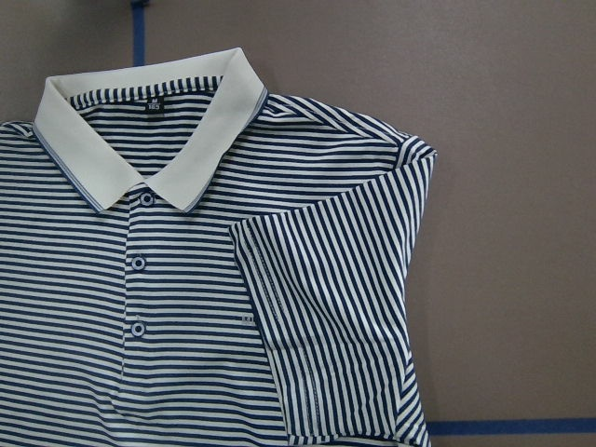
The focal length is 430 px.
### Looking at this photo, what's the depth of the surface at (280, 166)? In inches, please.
13.0in or so.

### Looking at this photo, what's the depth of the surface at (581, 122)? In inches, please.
12.2in or so.

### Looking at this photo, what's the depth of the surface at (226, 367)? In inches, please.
12.4in or so.

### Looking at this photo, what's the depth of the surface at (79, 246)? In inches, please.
13.3in or so.

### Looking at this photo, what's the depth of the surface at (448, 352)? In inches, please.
12.0in or so.

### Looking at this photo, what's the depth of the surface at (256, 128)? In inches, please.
13.2in or so.

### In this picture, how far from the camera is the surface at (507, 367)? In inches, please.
11.7in, roughly.

